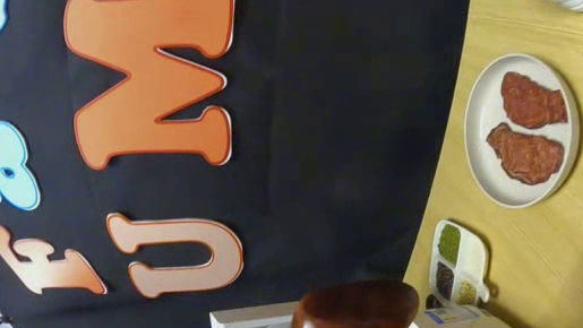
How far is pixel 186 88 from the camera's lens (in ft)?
1.981

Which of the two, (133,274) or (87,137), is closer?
(87,137)

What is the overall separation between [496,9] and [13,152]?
95.8 cm

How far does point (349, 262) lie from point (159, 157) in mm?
551

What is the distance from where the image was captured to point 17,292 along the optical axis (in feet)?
2.789

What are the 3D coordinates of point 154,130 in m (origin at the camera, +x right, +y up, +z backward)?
(-0.253, 0.073, -0.637)

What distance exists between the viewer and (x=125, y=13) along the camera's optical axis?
0.518 m

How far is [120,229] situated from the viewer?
747 millimetres

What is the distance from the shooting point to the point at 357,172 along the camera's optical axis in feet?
2.417

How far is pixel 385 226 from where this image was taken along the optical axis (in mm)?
831

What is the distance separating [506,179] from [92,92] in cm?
69.5

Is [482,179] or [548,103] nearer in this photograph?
[548,103]

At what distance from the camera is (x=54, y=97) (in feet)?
1.888

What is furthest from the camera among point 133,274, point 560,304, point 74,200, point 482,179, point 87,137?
point 133,274

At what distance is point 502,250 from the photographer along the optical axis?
1.536ft

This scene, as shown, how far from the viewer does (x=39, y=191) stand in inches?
26.70

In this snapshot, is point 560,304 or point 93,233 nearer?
point 560,304

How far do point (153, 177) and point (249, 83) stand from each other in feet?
0.931

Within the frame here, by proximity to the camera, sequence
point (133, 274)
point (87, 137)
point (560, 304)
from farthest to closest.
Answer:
point (133, 274)
point (87, 137)
point (560, 304)

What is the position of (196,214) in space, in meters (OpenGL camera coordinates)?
(-0.203, -0.118, -0.748)

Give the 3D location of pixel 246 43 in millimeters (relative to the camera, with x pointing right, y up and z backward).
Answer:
(-78, 230, -577)

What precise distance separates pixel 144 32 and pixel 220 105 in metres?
0.204

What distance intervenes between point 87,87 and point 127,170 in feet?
0.668
